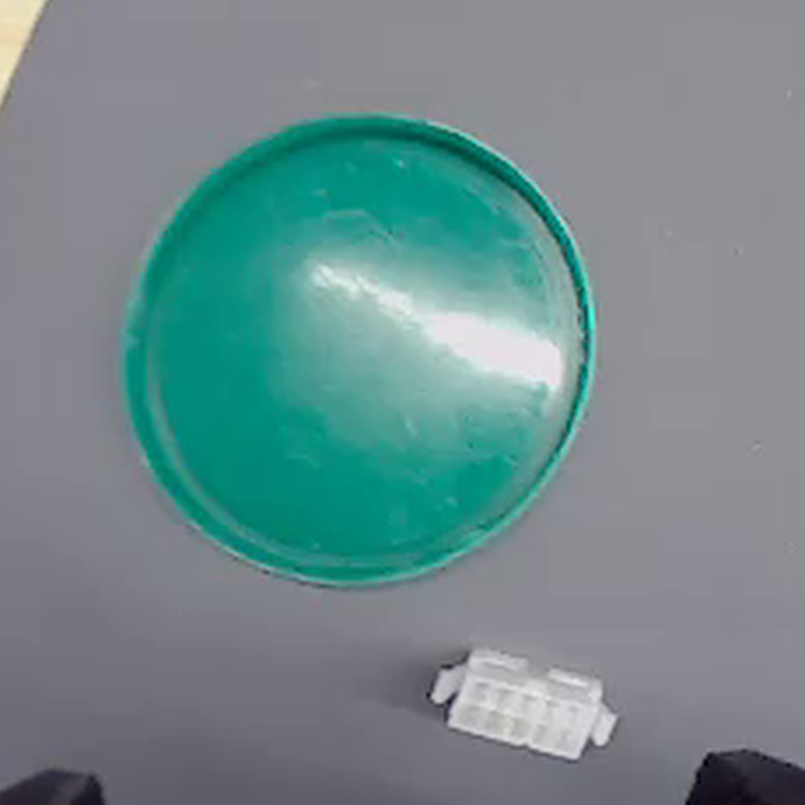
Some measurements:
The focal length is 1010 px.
the green lid breadth ... 0.088 metres
the green lid depth estimate ... 0.181 metres
depth of the white terminal ... 0.143 metres
